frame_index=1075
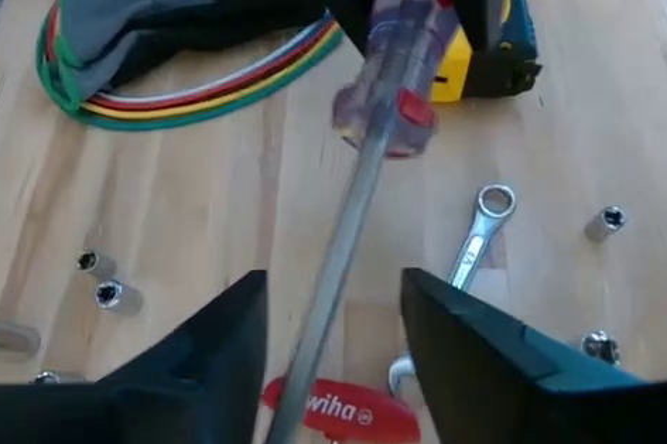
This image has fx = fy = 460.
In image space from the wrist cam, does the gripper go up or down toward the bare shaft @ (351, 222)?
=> It has to go up to point at the bare shaft @ (351, 222).
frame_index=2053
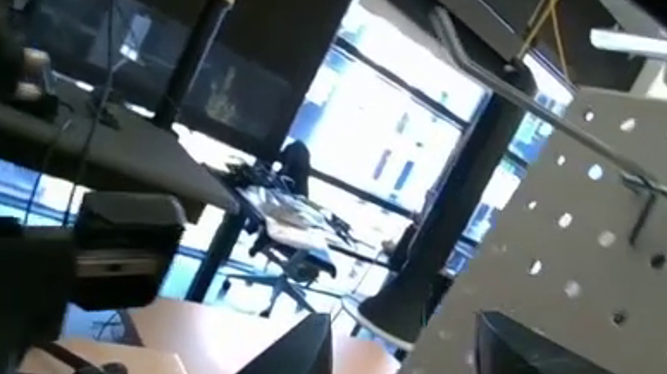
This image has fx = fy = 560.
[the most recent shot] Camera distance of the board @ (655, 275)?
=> That's 8.1 inches.
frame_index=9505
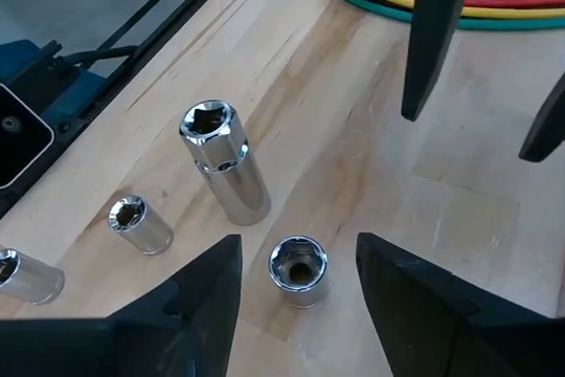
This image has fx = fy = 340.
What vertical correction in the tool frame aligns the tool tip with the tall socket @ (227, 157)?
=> Nudge it 1.0 inches up.
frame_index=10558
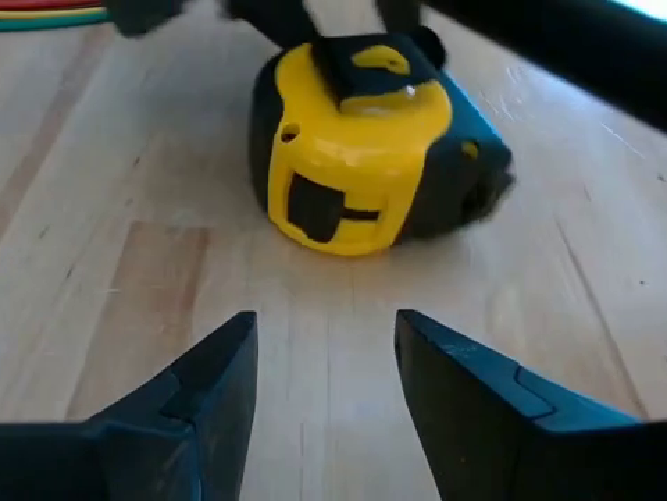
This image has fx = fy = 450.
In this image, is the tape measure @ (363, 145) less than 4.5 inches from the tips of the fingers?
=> Yes
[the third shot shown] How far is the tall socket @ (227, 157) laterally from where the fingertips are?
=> Probably 1.0 inches to the left.
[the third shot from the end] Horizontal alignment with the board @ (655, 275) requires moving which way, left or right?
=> Pretty sure it's right.
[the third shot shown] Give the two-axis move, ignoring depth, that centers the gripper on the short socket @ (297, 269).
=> Needs 0.0 inches to the left and 0.5 inches down to point at the short socket @ (297, 269).
